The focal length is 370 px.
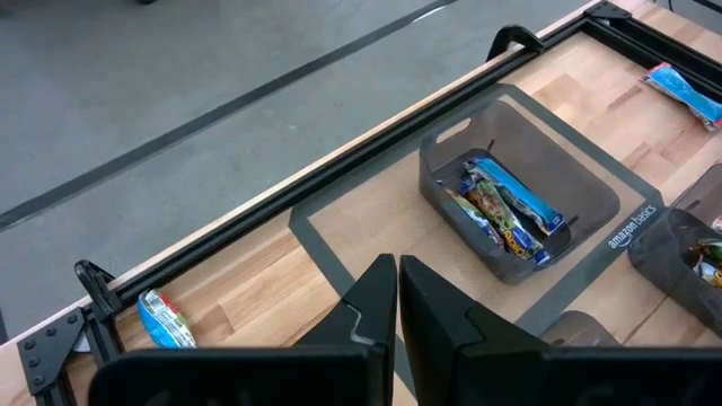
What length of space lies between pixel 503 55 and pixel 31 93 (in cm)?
225.9

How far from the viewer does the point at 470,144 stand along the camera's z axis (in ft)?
1.613

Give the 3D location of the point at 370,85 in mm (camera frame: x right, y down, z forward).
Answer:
(32, -598, 1802)

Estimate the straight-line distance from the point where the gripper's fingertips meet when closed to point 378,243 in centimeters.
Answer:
33.8

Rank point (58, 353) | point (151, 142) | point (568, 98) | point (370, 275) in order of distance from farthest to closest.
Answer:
point (151, 142) → point (568, 98) → point (58, 353) → point (370, 275)

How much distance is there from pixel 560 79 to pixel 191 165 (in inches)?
56.60

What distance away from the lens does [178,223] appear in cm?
140.9

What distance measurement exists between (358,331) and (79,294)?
5.234 ft

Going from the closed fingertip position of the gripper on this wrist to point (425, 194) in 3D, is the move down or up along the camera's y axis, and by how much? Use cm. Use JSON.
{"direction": "up", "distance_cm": 3.4}

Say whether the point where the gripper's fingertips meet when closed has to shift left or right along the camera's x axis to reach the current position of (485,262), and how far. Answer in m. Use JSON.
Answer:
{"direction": "right", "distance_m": 0.132}

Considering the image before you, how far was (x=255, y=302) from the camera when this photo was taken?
409 mm

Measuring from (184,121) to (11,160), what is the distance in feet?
2.432

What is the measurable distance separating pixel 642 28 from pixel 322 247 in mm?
669

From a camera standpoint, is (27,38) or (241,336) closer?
(241,336)

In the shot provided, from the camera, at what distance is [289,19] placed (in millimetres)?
2110

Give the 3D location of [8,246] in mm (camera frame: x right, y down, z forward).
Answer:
(-1353, 153, 1377)

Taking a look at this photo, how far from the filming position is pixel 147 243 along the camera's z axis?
1.369 metres

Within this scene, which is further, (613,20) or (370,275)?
(613,20)

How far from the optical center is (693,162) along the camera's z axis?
50.6cm

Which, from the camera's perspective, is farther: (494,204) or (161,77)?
(161,77)

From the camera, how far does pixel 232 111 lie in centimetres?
172.6

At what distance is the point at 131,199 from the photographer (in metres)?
1.476

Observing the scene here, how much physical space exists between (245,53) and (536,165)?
6.158 feet

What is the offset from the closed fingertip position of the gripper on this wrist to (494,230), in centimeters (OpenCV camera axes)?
(14.0, 0.9, 31.2)

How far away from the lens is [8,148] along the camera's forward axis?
1.621 meters

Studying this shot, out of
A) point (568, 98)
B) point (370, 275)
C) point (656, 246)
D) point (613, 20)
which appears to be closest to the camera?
point (370, 275)

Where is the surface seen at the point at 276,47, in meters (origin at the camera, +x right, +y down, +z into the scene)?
(-0.473, -0.860, 1.975)
